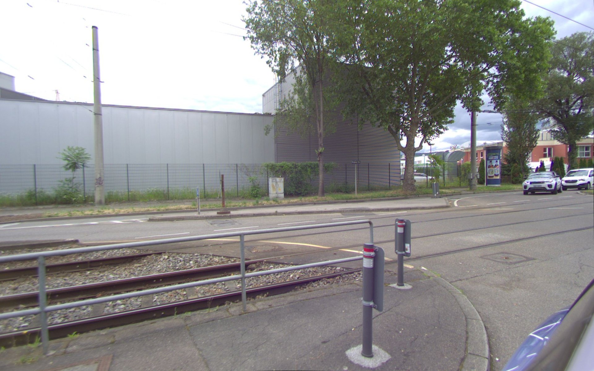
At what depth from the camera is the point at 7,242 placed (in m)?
7.91

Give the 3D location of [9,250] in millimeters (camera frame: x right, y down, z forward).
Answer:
(-7062, 1634, 7643)

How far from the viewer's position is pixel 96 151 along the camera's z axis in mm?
19367

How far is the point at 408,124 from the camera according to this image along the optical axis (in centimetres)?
2937

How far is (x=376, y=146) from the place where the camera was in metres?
32.5

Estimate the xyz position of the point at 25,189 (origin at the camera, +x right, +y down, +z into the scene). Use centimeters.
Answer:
(-1635, 45, 1880)

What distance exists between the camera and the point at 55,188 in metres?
21.9

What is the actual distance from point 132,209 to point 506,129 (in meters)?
36.2

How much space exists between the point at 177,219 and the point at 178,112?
48.2ft

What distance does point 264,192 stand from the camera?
2482 cm

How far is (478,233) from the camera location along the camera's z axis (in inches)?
317

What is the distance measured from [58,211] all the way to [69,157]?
4.64m

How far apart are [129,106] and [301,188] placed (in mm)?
14729

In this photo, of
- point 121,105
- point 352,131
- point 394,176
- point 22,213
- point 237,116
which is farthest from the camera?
point 394,176

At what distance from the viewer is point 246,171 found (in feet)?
89.8

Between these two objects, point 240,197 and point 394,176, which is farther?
point 394,176

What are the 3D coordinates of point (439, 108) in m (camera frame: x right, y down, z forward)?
(13.64, -6.64, 28.67)

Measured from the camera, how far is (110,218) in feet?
47.7

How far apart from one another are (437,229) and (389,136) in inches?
1025

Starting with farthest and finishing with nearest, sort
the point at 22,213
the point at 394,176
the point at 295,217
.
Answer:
1. the point at 394,176
2. the point at 22,213
3. the point at 295,217

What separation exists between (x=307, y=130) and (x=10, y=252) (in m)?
20.7

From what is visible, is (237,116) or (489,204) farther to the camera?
(237,116)

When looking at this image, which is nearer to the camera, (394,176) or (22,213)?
(22,213)
